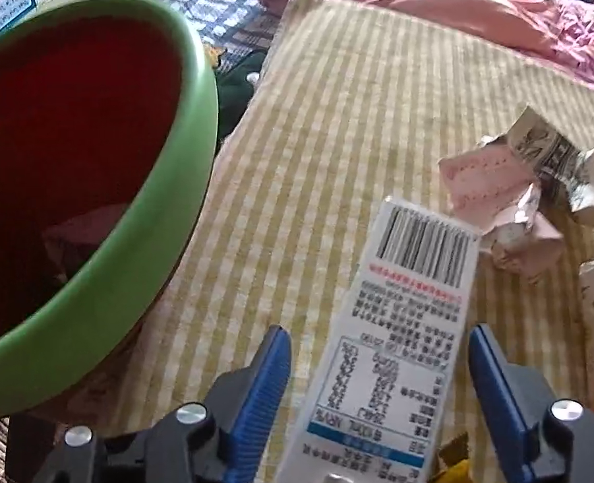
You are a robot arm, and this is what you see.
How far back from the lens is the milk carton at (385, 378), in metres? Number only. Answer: 0.102
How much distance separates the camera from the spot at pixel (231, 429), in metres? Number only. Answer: 0.077
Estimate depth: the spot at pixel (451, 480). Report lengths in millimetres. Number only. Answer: 109
